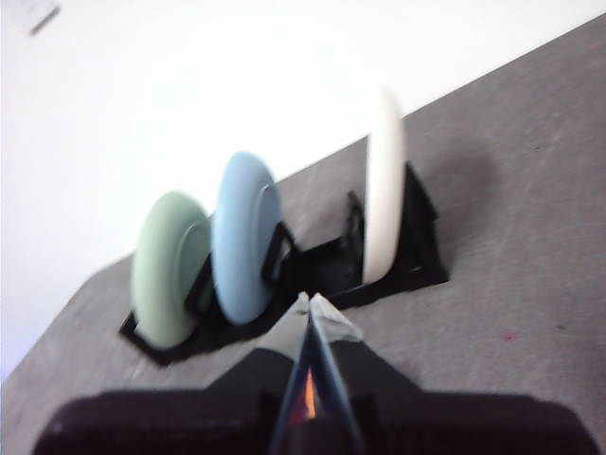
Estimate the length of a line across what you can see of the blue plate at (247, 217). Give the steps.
Actual span ≈ 17.6 cm
Opposite edges: (232, 322), (256, 157)
Span in the image = √((256 − 232)² + (322 − 157)²) = 167 px
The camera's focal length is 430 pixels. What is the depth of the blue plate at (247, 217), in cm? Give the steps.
Distance from the camera = focal length × actual span / span in the image = 430 × 17.6 / 167 = 45.3 cm
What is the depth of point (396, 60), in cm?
72.2
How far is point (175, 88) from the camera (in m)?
0.789
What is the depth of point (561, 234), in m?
0.377
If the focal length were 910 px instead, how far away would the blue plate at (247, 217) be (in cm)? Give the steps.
Distance from the camera = focal length × actual span / span in the image = 910 × 17.6 / 167 = 95.9 cm
